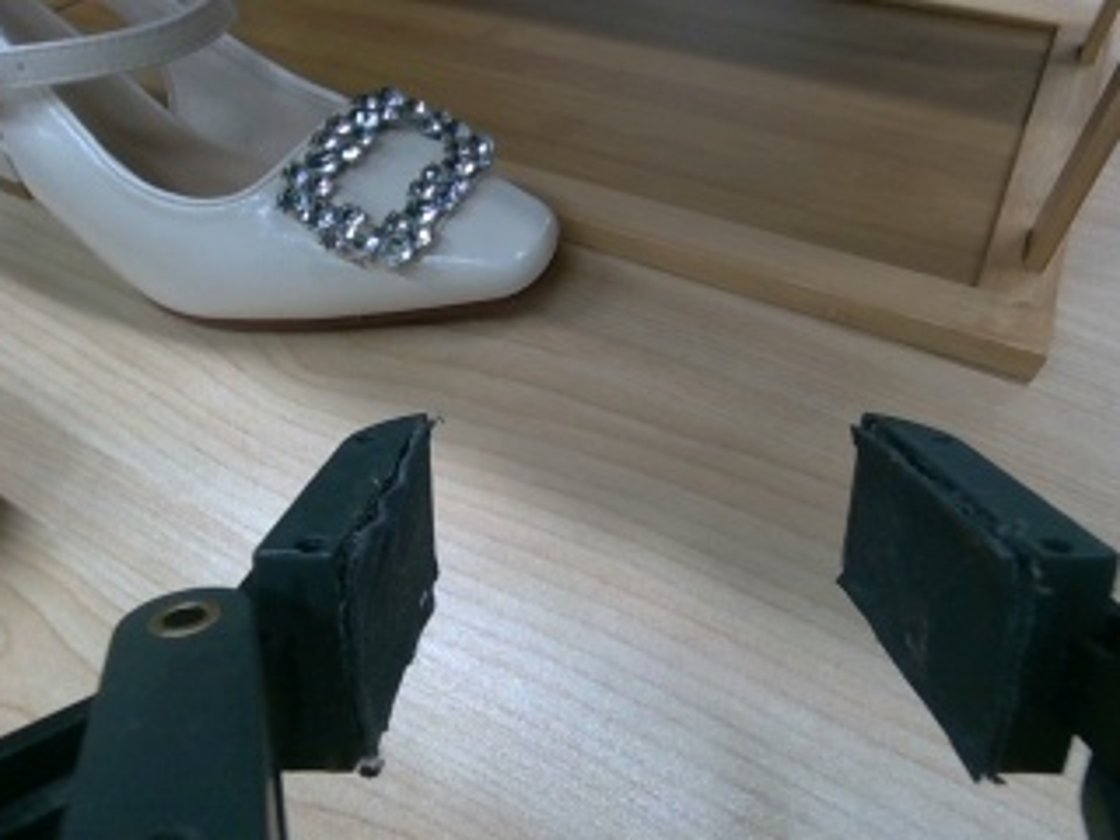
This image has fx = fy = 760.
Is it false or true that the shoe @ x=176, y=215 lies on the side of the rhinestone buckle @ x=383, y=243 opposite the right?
true

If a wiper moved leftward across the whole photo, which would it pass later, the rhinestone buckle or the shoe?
the shoe

